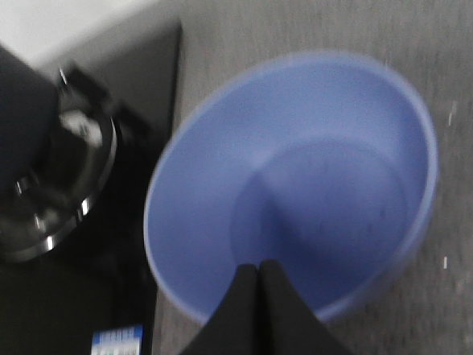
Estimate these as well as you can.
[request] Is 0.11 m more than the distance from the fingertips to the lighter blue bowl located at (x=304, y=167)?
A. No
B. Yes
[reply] A.
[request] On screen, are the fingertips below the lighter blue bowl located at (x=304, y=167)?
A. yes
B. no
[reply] A.
